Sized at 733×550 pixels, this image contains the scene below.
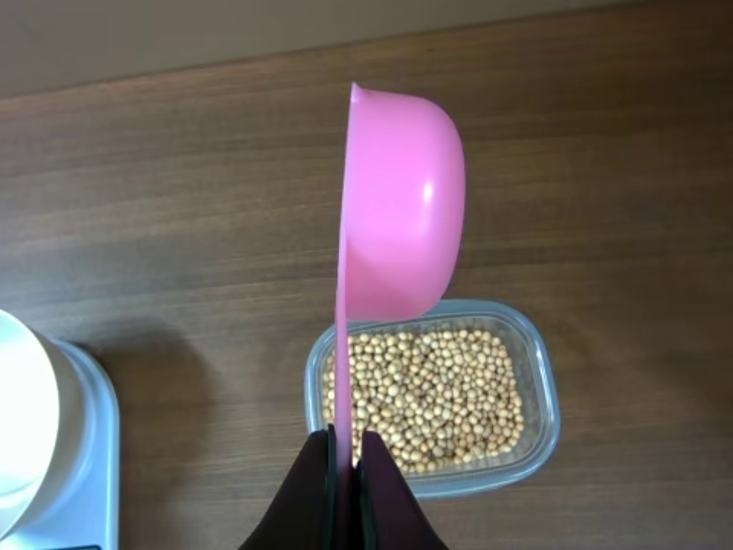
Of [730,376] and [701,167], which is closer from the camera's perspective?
[730,376]

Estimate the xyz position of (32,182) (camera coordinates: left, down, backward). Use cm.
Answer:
(32.1, -8.9, -45.9)

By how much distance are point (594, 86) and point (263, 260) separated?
34.5cm

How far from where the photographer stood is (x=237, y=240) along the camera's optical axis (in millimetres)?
435

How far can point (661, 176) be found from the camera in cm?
43.8

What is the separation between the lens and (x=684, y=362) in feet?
1.29

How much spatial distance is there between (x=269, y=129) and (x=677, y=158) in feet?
1.21

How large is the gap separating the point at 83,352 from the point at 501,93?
17.02 inches

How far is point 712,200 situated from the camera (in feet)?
1.41

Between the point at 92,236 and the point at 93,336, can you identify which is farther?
the point at 92,236

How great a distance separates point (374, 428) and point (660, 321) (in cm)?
24.9

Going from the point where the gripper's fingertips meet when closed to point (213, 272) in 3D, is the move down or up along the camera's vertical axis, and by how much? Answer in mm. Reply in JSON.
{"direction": "up", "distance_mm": 37}

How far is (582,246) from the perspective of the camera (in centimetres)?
42.2

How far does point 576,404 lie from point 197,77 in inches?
17.92

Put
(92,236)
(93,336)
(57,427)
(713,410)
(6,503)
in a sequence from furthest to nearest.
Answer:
(92,236), (93,336), (713,410), (6,503), (57,427)

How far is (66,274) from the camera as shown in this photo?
0.43 m

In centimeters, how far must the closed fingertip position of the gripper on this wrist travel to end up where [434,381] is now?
26.6

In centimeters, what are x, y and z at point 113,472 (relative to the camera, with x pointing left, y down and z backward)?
(19.1, 15.0, -36.5)

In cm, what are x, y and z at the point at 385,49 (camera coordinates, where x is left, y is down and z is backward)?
(-1.8, -22.2, -48.7)

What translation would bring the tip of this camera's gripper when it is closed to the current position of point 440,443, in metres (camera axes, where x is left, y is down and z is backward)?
(-0.054, 0.080, -0.243)

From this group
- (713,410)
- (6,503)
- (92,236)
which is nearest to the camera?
(6,503)

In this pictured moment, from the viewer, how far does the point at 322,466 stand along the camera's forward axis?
2.97 inches

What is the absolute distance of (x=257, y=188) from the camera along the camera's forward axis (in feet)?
1.47

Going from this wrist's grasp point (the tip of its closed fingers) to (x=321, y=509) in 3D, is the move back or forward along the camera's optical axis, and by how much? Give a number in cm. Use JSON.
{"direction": "back", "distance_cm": 3.1}

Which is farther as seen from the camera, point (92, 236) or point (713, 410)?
point (92, 236)

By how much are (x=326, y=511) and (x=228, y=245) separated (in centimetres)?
39.1

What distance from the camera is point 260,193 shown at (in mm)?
447
